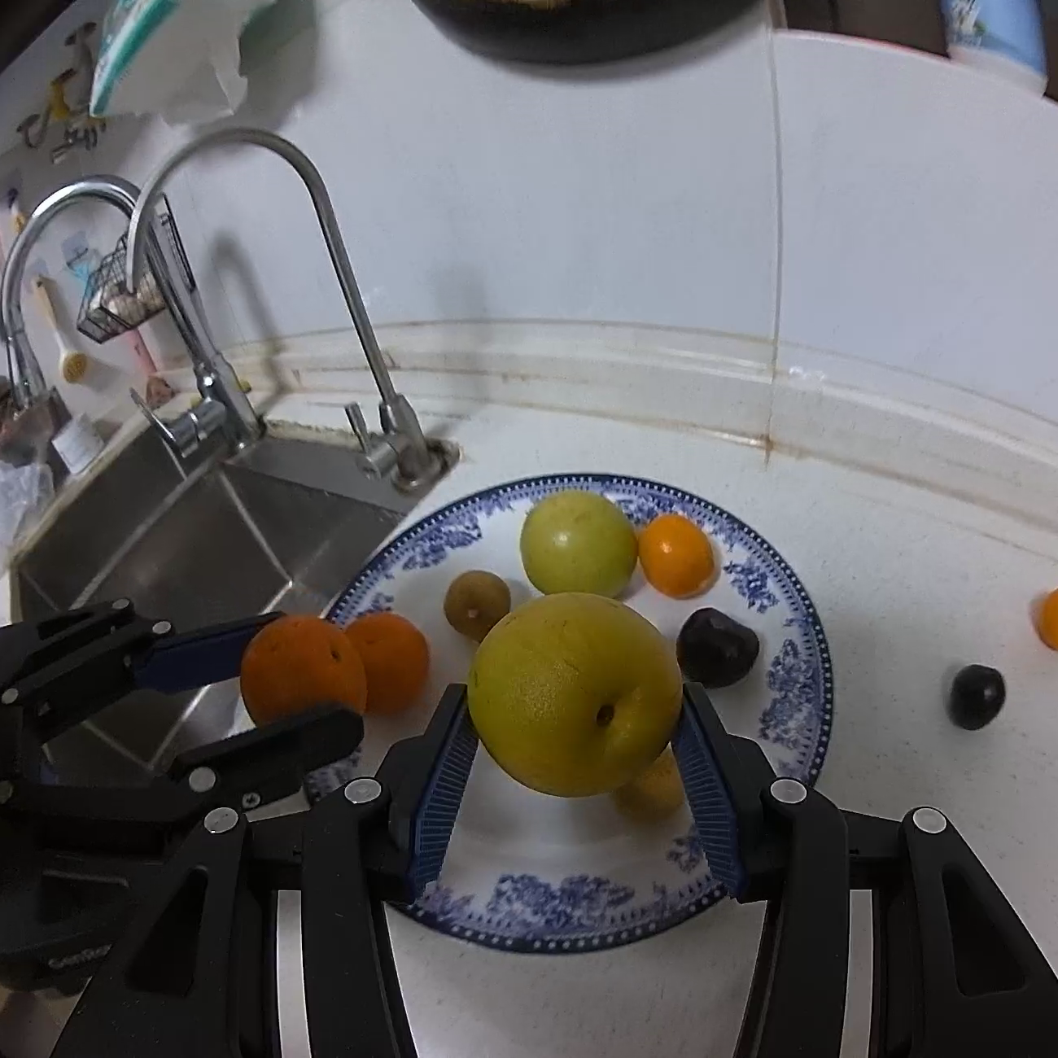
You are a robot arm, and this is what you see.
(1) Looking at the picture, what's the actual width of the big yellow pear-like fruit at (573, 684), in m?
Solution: 0.045 m
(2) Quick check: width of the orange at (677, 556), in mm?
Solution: 30 mm
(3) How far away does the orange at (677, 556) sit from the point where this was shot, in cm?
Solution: 19.5 cm
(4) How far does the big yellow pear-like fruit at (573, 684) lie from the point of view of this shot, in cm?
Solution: 9.6 cm
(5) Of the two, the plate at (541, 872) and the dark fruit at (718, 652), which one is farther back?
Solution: The dark fruit
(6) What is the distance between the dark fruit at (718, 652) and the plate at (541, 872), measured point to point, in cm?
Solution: 9.7 cm
